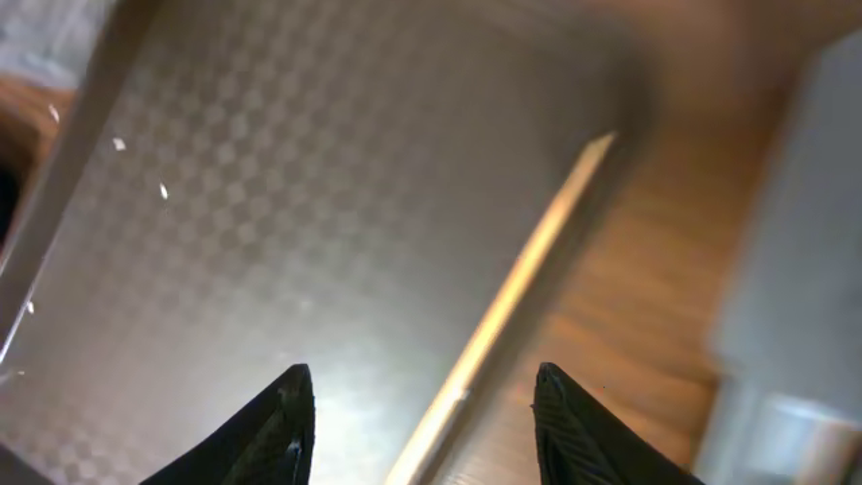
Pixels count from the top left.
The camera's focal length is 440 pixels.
gripper lateral delta to the chopstick at pixel (x=531, y=263) (inches; positive means right) = 2.1
lens-to-chopstick at pixel (x=531, y=263) distance (inches) = 9.1
